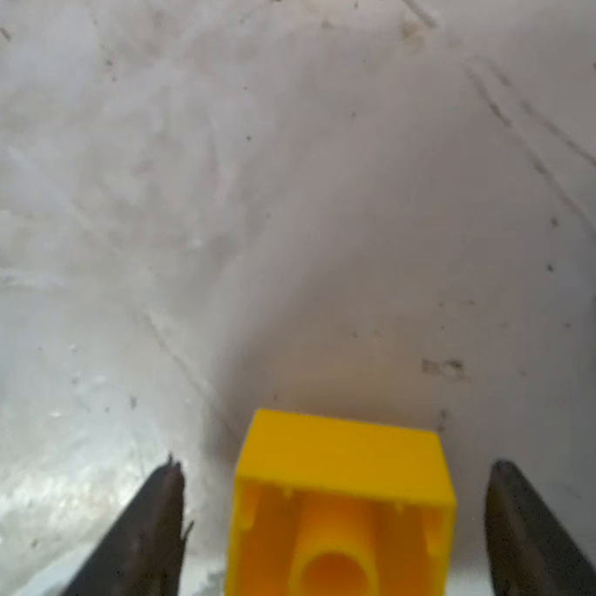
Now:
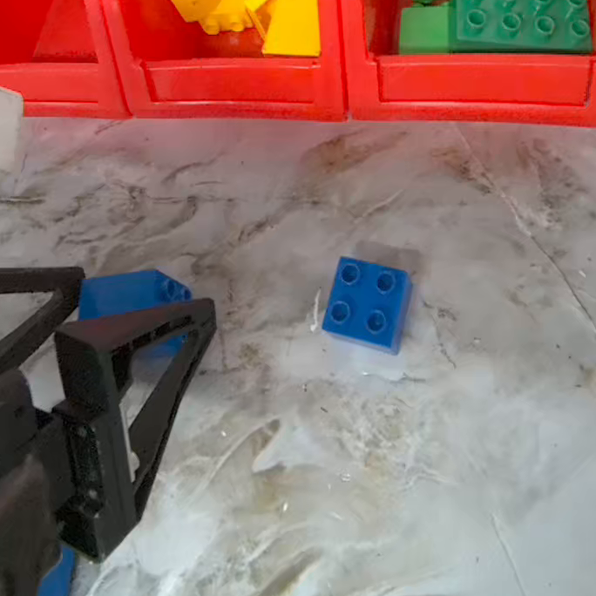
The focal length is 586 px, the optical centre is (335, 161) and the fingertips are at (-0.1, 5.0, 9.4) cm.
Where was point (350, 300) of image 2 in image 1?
out of view
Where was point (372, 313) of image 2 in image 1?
out of view
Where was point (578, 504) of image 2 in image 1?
[307, 235]
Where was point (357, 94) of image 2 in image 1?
out of view
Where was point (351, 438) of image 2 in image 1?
out of view
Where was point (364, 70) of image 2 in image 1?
out of view
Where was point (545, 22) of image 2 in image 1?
out of view
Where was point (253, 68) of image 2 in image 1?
out of view
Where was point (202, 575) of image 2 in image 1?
out of view
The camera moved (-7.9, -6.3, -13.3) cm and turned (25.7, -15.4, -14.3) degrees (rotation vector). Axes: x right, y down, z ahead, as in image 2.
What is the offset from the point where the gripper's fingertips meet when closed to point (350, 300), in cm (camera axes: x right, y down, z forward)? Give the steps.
Match in image 1: out of view, so can't triangulate
Depth by eye ≈ 25.3 cm
Right of the camera ≈ 0.7 cm
Down from the camera ≈ 5.6 cm
Offset = (right, down, depth) − fingertips = (0.7, 5.6, 25.3) − (-0.1, 5.0, 9.4) = (0.8, 0.6, 15.9) cm
Between the fingers? no
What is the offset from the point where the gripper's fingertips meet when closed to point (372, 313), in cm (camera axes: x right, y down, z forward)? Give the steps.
Match in image 1: out of view, so can't triangulate
Depth by eye ≈ 24.5 cm
Right of the camera ≈ 1.6 cm
Down from the camera ≈ 5.9 cm
Offset = (right, down, depth) − fingertips = (1.6, 5.9, 24.5) − (-0.1, 5.0, 9.4) = (1.7, 0.9, 15.1) cm
Between the fingers? no
